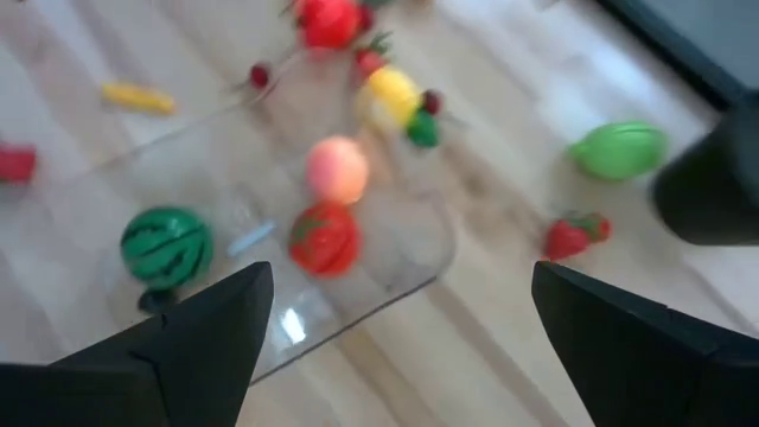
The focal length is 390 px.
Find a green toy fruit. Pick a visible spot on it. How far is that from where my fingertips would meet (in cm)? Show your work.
Where the fingertips would meet: at (414, 277), depth ≈ 10.9 cm
Green toy fruit: at (167, 241), depth ≈ 26.3 cm
Ahead = object depth - fingertip depth = 26.3 - 10.9 = 15.4 cm
Right of the fingertips ≈ -15.4 cm
Down from the fingertips ≈ 0.2 cm
Straight-line distance = √(ahead² + right² + down²) = √(15.4² + (-15.4)² + 0.2²) = 21.8 cm
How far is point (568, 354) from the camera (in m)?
0.09
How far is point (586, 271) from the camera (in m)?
0.33
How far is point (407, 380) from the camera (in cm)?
29.9
